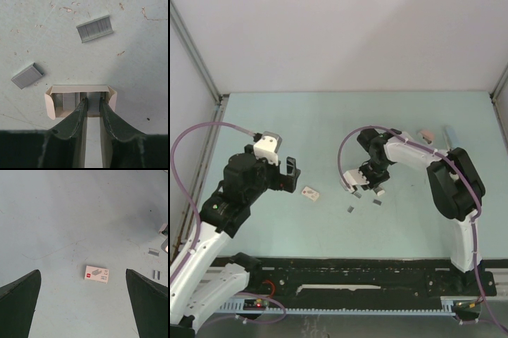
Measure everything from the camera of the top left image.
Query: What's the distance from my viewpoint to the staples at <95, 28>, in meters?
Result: 0.12 meters
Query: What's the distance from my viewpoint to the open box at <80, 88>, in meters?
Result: 0.14 meters
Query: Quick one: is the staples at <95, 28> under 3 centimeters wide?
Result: Yep
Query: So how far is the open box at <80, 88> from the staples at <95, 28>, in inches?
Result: 2 inches
